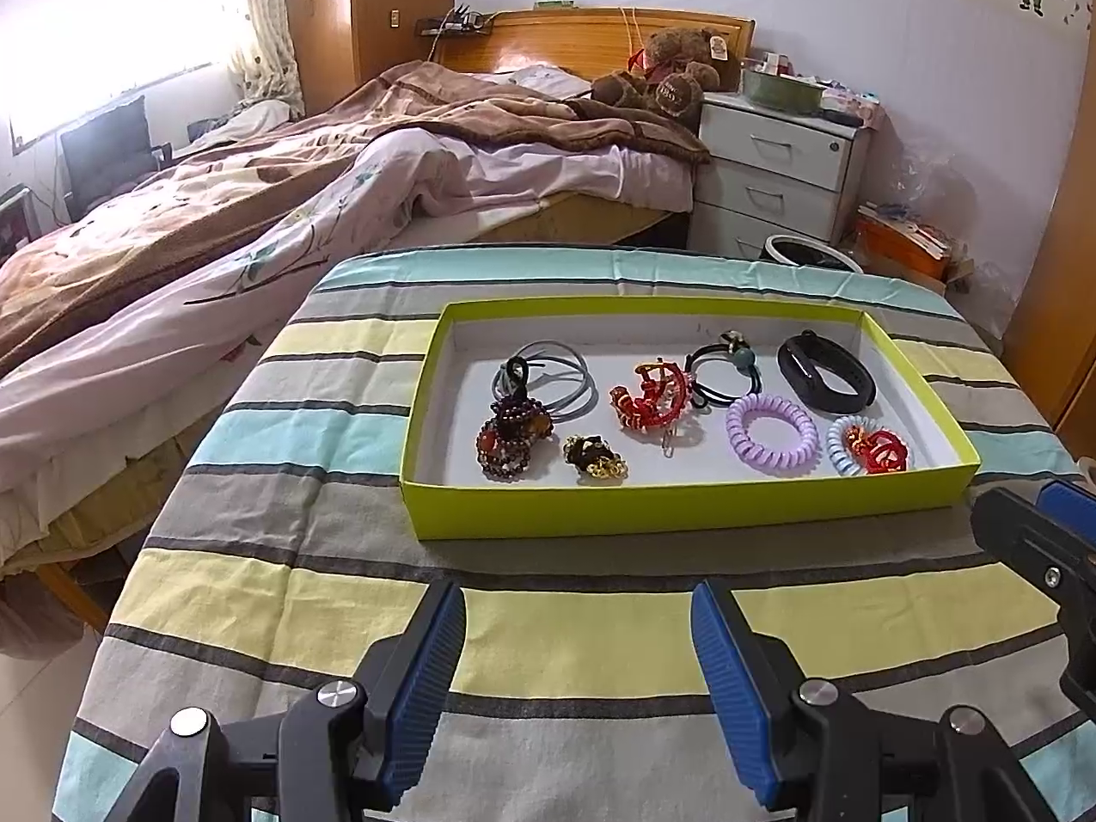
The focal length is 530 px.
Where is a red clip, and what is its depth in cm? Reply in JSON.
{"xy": [651, 391], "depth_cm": 26.7}
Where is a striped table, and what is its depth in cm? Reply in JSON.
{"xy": [589, 728], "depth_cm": 16.3}
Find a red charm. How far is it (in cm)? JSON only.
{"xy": [868, 447], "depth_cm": 24.5}
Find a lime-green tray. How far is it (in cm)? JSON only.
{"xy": [675, 509], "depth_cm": 21.0}
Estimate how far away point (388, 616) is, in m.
0.188
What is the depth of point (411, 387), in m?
0.290
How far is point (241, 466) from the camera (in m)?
0.235
